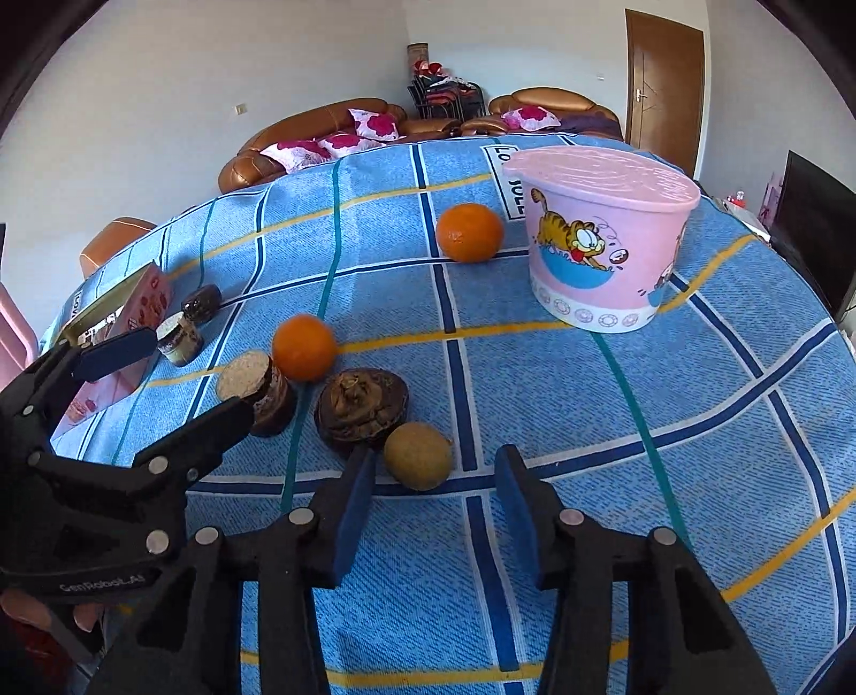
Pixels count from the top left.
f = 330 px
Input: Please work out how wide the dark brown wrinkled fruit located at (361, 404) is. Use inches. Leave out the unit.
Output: 1.6
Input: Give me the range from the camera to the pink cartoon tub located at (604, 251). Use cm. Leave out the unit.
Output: 12.5
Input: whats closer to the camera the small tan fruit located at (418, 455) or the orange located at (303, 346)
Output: small tan fruit
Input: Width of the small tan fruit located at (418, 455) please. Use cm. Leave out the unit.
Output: 2.6
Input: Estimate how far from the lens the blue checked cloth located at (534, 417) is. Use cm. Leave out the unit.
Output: 13.6
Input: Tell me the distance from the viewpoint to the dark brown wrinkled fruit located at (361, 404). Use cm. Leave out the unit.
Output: 12.7
